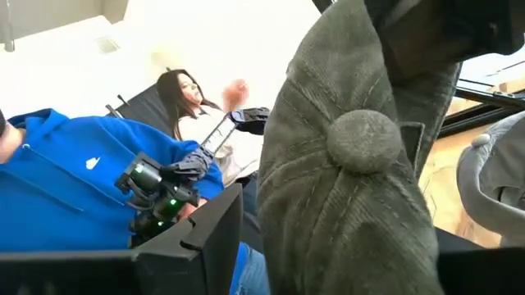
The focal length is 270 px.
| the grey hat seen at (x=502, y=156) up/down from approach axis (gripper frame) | down: 6.1 centimetres |
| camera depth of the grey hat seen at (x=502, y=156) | 30.7 centimetres |
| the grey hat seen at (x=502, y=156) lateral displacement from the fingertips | right: 26.5 centimetres |
